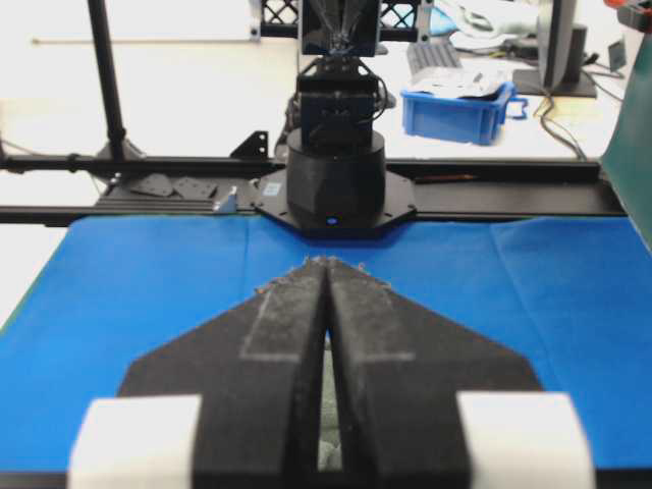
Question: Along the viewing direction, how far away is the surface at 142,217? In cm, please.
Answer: 80 cm

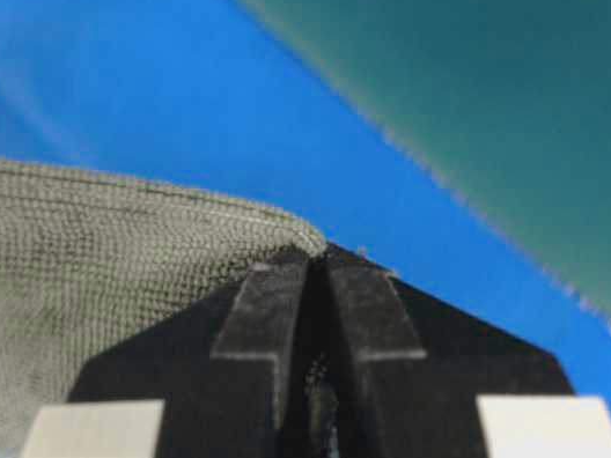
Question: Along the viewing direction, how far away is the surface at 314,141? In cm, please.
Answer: 43 cm

